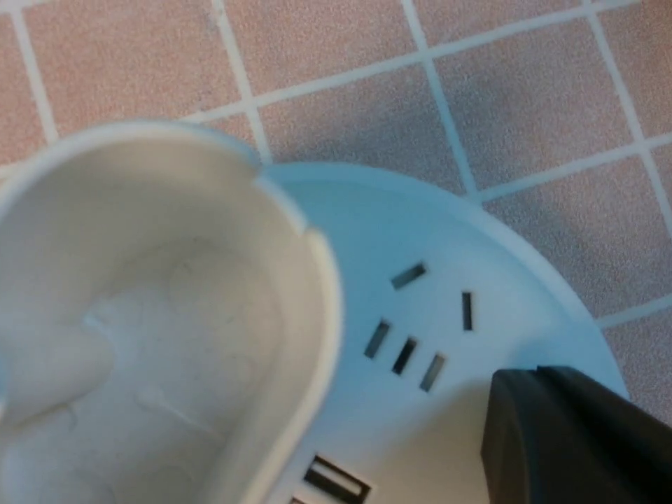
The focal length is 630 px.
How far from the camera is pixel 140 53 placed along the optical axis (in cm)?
13.3

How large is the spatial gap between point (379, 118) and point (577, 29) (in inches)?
2.04

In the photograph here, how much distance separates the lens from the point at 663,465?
0.282ft

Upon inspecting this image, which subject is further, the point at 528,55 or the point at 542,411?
the point at 528,55

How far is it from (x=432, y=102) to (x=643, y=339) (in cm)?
7.1

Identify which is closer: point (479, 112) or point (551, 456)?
point (551, 456)

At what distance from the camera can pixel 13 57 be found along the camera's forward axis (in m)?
0.13

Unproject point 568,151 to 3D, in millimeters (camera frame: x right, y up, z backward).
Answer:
(53, 23, -149)

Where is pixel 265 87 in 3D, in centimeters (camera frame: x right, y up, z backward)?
(-1.5, 3.6, -13.8)

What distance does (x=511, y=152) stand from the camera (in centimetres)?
14.7

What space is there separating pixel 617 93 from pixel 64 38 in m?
0.12

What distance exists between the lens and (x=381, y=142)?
14.1cm

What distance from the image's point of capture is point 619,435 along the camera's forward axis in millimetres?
94

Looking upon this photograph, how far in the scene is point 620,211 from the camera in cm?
14.9

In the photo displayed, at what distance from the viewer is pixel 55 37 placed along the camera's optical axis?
0.428ft

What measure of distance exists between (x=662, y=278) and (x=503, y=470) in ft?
0.23

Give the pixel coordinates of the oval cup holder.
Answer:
[145, 314]

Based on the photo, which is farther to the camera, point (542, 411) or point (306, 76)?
point (306, 76)
